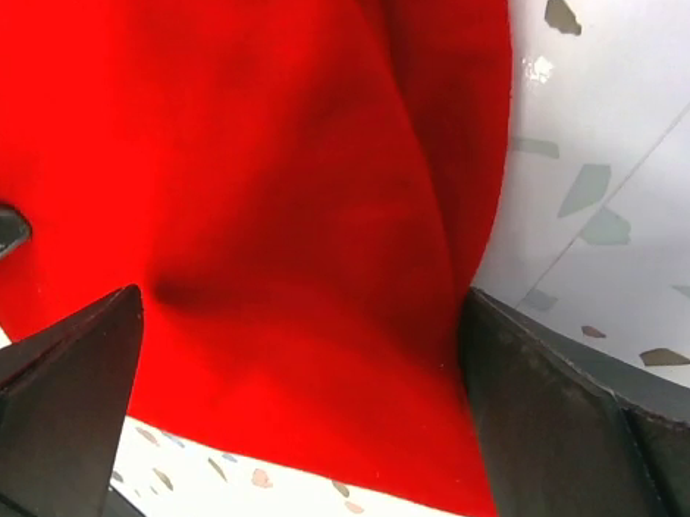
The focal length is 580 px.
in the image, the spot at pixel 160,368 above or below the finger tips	below
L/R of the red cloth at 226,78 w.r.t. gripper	left
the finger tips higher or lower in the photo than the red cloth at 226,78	lower
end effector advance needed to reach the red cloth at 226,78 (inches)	1.1
